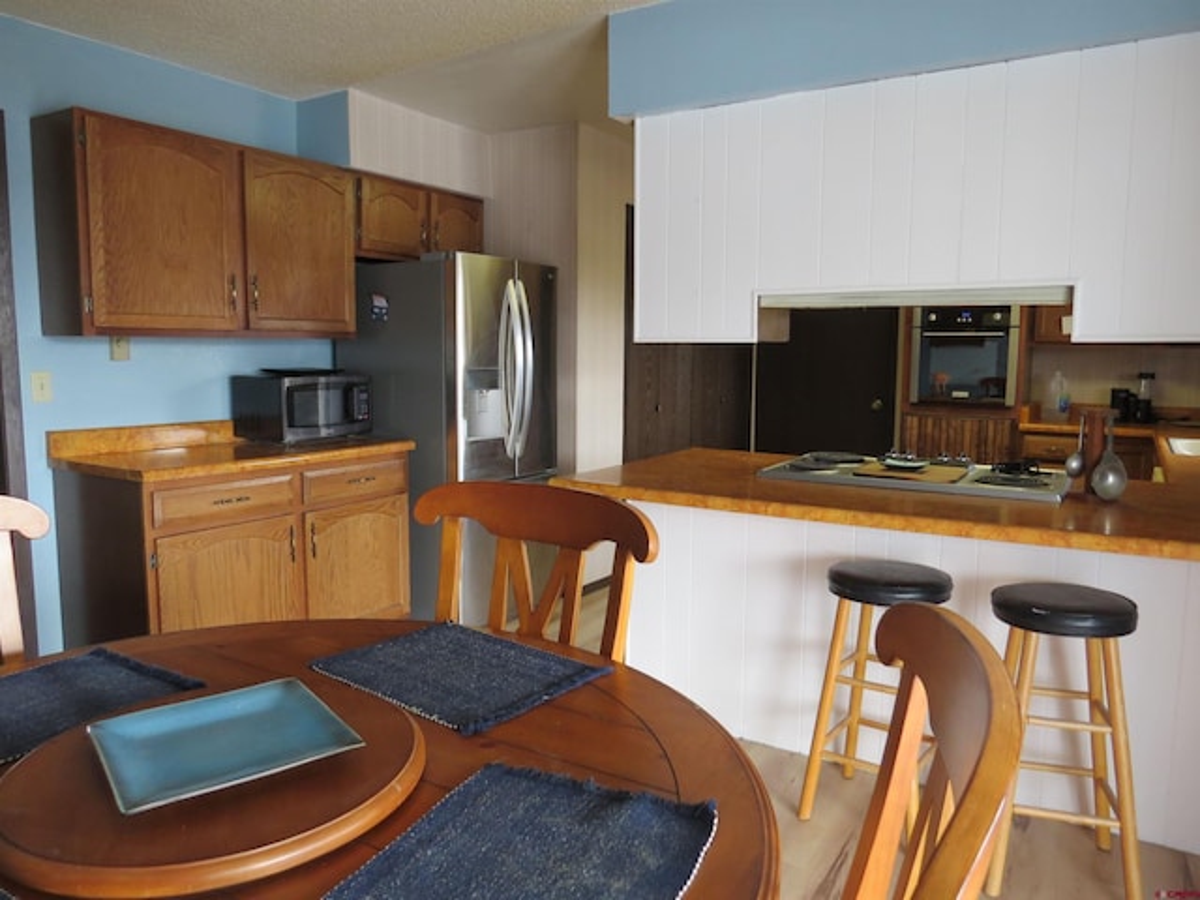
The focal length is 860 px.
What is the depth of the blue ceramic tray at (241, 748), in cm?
95.1
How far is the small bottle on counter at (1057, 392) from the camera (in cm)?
504.3
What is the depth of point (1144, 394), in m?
4.758
